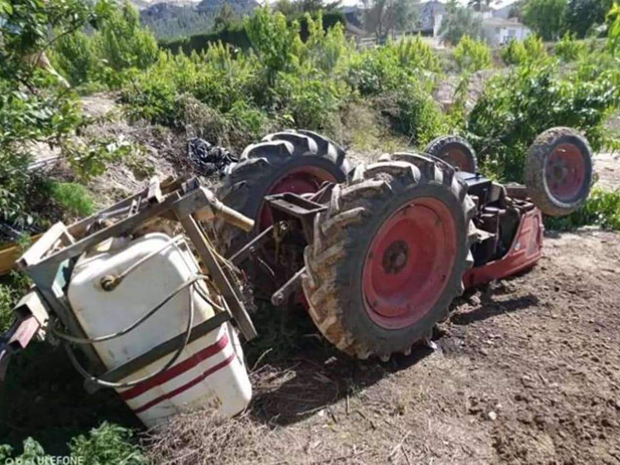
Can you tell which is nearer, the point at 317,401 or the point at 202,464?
the point at 202,464

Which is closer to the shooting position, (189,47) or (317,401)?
(317,401)

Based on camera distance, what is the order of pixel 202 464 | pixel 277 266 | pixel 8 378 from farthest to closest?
pixel 277 266 → pixel 8 378 → pixel 202 464

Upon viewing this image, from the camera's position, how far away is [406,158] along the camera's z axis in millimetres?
3329

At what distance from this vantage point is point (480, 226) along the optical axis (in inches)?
170

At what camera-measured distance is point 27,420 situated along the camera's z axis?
272 centimetres

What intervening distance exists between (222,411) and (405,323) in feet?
4.17

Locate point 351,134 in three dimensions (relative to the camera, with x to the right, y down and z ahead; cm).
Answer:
(69, -160, 888)

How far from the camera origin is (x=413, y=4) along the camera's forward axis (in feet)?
179

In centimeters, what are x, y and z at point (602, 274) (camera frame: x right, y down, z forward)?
(266, 39, 489)

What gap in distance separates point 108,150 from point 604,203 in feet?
19.1

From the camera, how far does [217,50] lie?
1046 centimetres

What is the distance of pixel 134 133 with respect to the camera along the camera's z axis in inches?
250

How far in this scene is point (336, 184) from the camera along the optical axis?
3437 mm

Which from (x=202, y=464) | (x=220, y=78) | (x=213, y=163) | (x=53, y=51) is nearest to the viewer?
(x=202, y=464)

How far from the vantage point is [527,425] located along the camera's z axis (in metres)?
2.84

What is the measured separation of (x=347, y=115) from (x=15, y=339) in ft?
25.3

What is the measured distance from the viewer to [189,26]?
3651 cm

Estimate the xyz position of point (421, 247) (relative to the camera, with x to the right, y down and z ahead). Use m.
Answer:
(0.73, 0.10, 3.52)

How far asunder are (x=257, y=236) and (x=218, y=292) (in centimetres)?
92

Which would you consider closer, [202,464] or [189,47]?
[202,464]

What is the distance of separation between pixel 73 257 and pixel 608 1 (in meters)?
23.1

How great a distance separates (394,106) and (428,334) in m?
7.13
